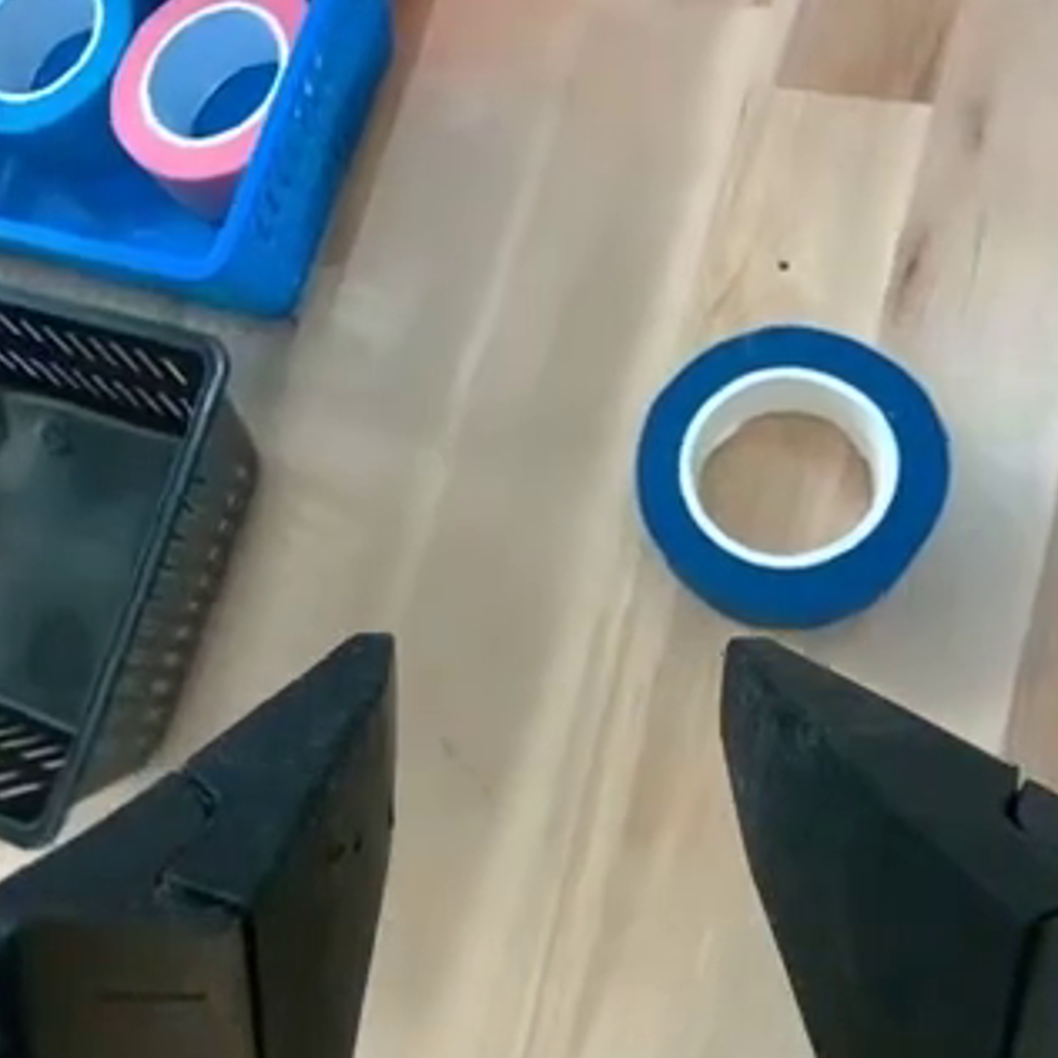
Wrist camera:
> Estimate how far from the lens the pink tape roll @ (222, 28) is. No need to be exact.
~11 inches
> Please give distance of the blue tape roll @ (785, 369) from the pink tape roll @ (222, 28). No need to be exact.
~7 inches
